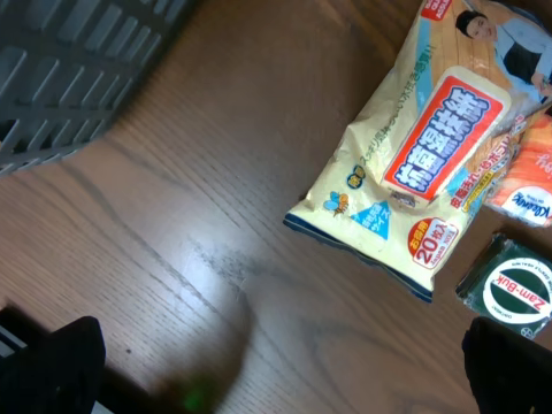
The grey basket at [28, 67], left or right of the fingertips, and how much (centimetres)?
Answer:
Approximately 11.3 cm to the left.
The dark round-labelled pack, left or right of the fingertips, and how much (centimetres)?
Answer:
Approximately 18.4 cm to the right.
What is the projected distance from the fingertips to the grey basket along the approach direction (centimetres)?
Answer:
About 10.6 cm.
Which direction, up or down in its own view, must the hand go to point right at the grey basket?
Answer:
Up, in the image.
